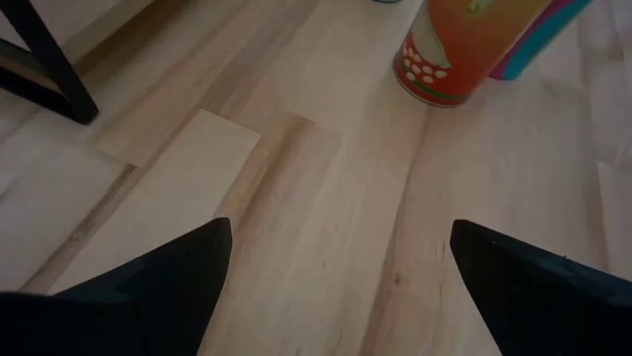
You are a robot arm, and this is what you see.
<question>Let me know the depth of the surface at (485, 149). No need to be exact. Don't use digits.</question>
<answer>nine inches</answer>
<question>Let me know the depth of the orange can at (464, 49). No need to be exact. Don't use digits.</question>
<answer>seven inches</answer>
<question>Let me know the depth of the surface at (179, 97). No need to be exact. Don't use digits.</question>
<answer>eight inches</answer>
<question>Let me know the depth of the surface at (161, 14). No need to be exact. Don't use digits.</question>
<answer>nine inches</answer>
<question>Let me know the depth of the surface at (143, 238). No need to be exact. Don't use digits.</question>
<answer>six inches</answer>
